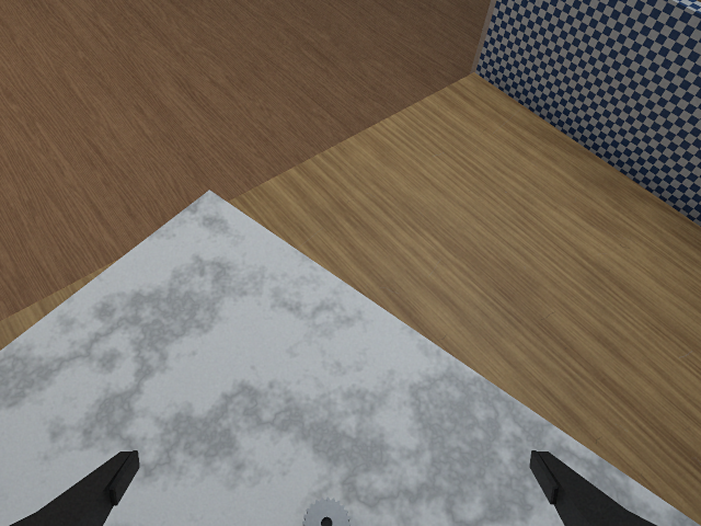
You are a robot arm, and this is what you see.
Measured in 3D, the distance from the gear at (326, 513) to pixel (322, 55) is 165.8 cm.
The additional distance from the camera to pixel (524, 185), beyond the gear at (326, 513), is 21.2 cm.
Measured point to point, pixel (46, 129) and pixel (180, 358) are 136.6 cm apart.
Of the two, pixel (180, 358) and pixel (322, 55), the one nearest the camera is pixel (180, 358).
